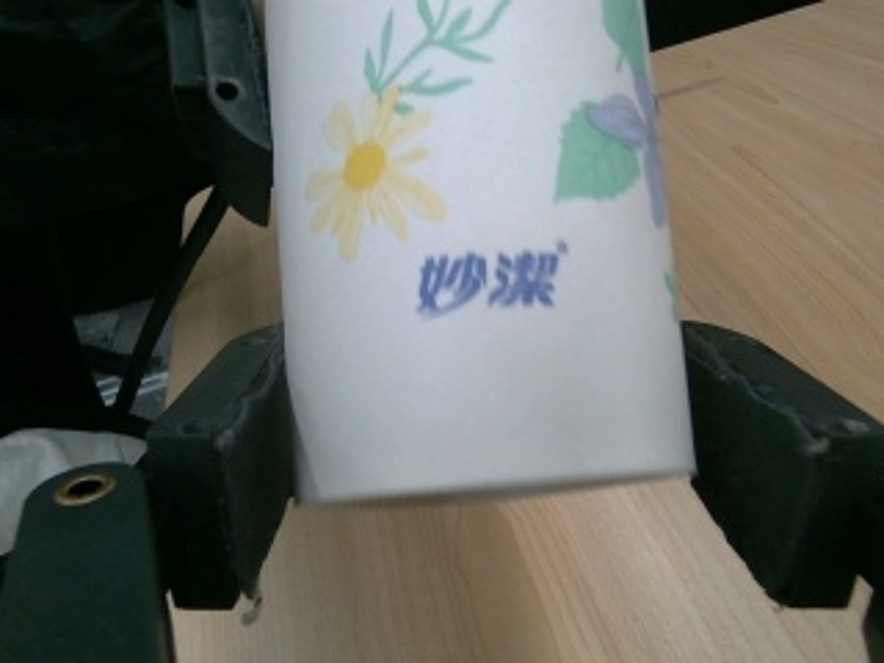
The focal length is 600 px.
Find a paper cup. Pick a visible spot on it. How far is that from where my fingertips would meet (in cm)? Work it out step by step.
Where the fingertips would meet: pixel (485, 366), depth ≈ 11.2 cm
Paper cup: pixel (476, 283), depth ≈ 6.9 cm
Ahead = object depth − fingertip depth = 6.9 − 11.2 = -4.3 cm
Right of the fingertips ≈ -0.4 cm
Down from the fingertips ≈ -1.2 cm
Straight-line distance = √(ahead² + right² + down²) = √((-4.3)² + (-0.4)² + (-1.2)²) = 4.5 cm
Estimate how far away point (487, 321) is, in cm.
6.9
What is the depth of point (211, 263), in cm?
37.6
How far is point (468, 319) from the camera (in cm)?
6.9
